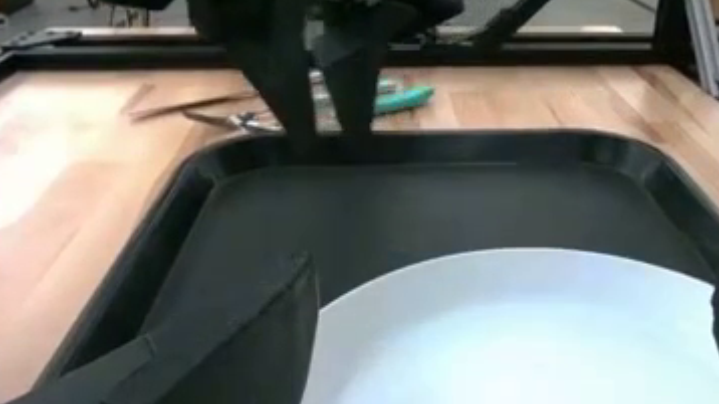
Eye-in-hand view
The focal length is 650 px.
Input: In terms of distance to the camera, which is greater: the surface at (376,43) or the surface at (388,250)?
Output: The surface at (388,250)
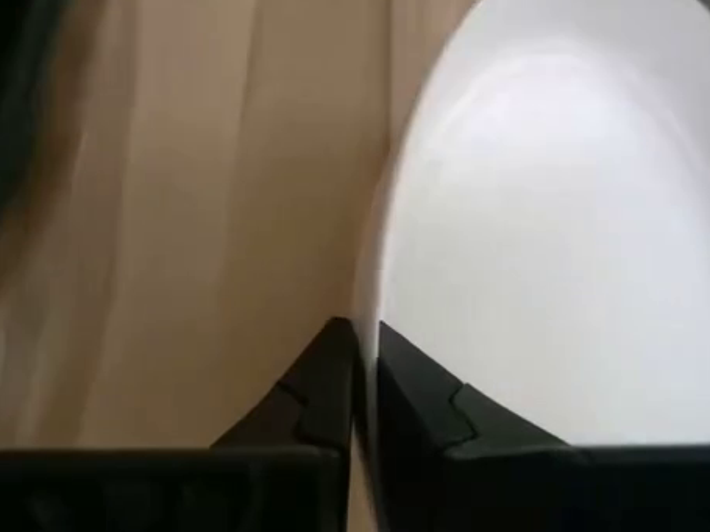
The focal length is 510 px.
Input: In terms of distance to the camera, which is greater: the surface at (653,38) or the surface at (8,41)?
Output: The surface at (653,38)
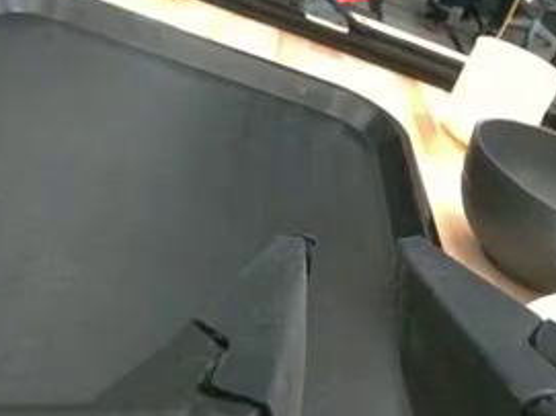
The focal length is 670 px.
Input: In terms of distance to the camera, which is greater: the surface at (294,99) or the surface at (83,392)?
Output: The surface at (294,99)
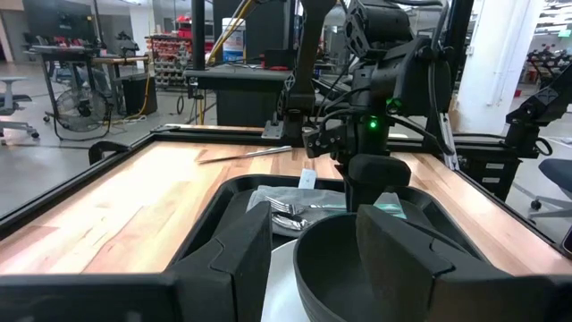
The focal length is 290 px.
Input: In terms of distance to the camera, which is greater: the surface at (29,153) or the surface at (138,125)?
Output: The surface at (138,125)
